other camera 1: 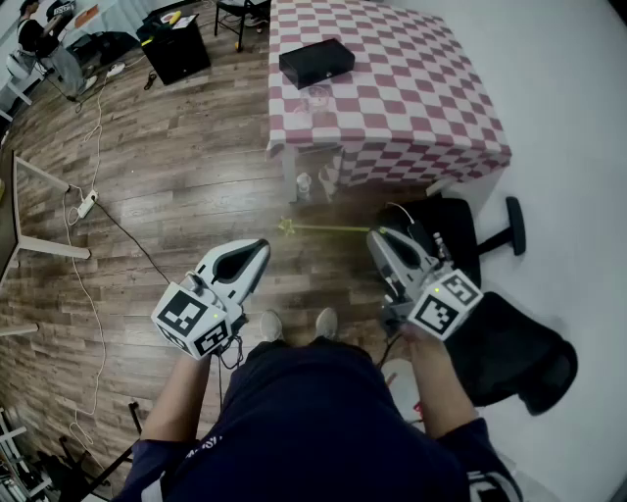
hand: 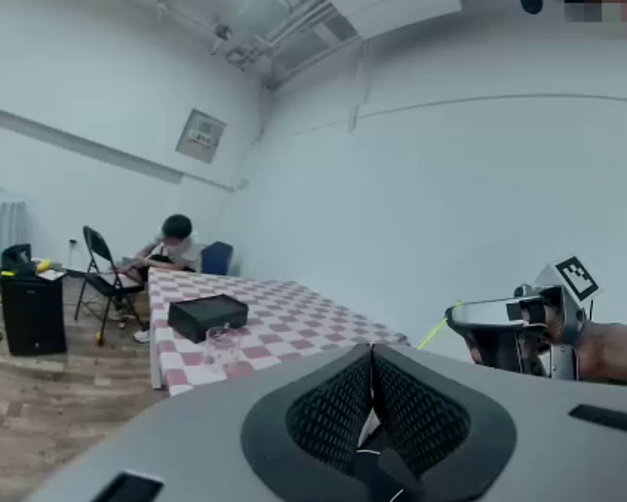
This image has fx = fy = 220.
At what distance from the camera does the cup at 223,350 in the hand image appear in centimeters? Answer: 55.2 centimetres.
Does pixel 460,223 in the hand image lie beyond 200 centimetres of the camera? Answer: no
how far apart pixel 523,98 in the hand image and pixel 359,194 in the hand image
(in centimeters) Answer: Close to 114.6 centimetres.
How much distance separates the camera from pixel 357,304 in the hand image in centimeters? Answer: The camera is 132.0 centimetres from pixel 357,304 in the hand image.
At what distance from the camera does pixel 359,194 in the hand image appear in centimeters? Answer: About 141.6 centimetres.
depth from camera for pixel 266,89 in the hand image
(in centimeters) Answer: 274.0 centimetres, roughly.
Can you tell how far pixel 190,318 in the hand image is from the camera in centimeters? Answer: That's 64.7 centimetres.
